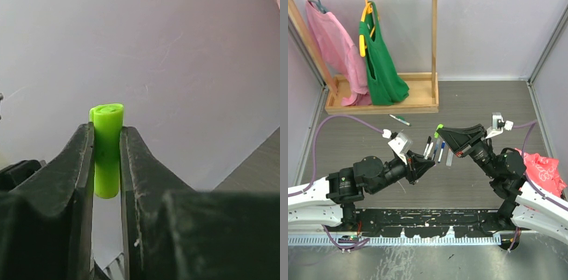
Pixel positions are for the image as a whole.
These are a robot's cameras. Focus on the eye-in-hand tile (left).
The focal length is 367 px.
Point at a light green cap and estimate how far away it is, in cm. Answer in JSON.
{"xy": [106, 147], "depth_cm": 14.1}
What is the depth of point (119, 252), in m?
0.832
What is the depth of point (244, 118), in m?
0.864
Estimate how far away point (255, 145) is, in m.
0.850
